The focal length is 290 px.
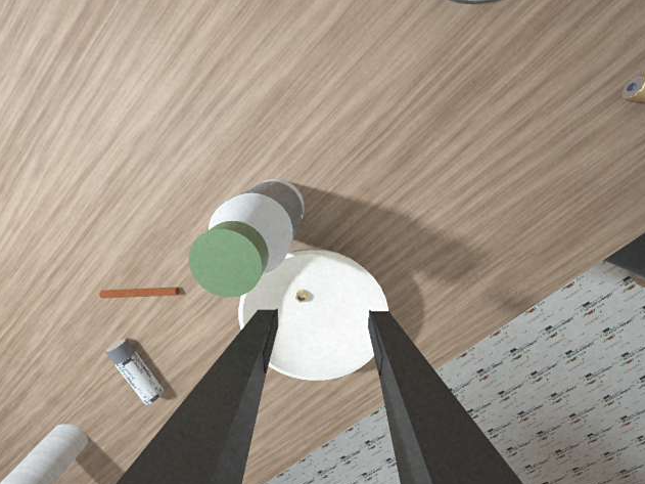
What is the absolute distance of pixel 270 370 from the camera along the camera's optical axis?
0.278 metres

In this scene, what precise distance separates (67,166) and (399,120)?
0.253m

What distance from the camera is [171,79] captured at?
20.0cm

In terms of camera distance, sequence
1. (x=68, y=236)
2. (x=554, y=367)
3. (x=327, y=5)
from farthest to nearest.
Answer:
(x=554, y=367) → (x=68, y=236) → (x=327, y=5)

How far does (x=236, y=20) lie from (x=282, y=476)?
2122mm

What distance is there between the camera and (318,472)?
1.647m

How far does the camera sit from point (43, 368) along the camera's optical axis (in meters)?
0.286

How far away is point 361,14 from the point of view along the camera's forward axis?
0.185m

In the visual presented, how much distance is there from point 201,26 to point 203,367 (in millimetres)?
282

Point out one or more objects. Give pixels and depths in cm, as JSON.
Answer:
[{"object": "bottle", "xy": [246, 238], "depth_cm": 11.2}, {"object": "battery", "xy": [135, 370], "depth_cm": 26.4}, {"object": "nut", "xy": [302, 299], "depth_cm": 24.4}, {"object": "bowl", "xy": [321, 320], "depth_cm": 25.4}, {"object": "cylinder", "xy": [47, 459], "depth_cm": 27.8}]

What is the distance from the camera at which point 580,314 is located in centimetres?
127.2

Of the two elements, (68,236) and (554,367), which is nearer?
(68,236)

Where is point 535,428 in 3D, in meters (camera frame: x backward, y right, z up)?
(-1.489, 1.103, -0.964)

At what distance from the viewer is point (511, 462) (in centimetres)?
157.2

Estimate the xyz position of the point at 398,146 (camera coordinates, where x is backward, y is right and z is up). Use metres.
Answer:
(-0.210, 0.055, 0.069)

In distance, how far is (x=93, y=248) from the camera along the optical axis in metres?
0.243

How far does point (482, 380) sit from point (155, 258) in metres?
1.623

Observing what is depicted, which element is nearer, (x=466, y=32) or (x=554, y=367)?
(x=466, y=32)
